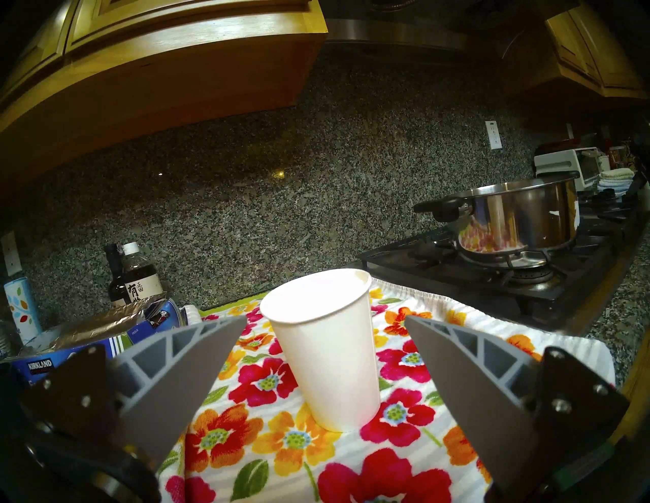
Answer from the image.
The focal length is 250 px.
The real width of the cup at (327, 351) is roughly 6.4 centimeters.
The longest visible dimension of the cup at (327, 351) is 12.5 centimeters.
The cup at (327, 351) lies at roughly 15.0 centimeters from the camera.
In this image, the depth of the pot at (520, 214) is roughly 27.3 centimeters.
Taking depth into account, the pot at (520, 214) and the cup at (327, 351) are 28.7 centimeters apart.
